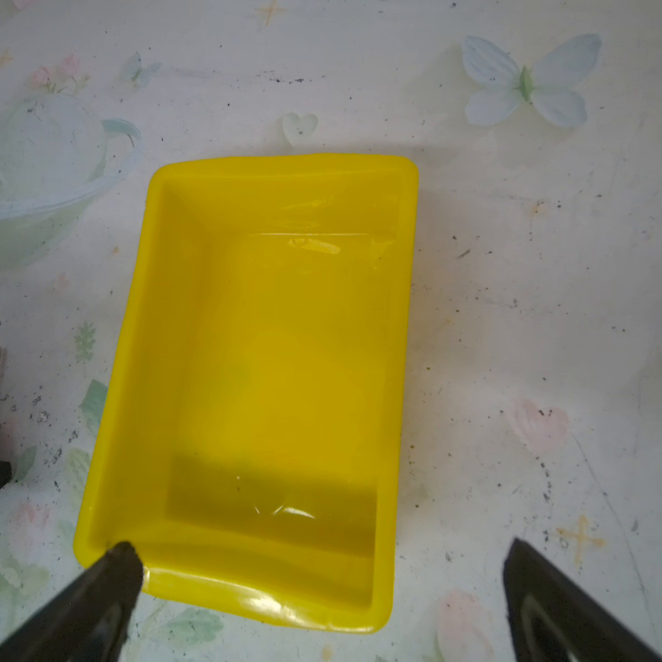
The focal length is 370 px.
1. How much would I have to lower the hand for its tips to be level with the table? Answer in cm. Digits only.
17.3
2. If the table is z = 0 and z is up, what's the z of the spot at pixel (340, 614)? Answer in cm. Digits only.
7.7
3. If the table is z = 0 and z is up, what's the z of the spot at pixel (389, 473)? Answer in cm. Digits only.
7.5
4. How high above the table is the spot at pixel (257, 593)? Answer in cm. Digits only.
7.7
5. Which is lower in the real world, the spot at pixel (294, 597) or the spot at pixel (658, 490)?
spot at pixel (658, 490)
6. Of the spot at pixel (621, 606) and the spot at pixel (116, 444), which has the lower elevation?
spot at pixel (621, 606)
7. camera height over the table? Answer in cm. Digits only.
27.5
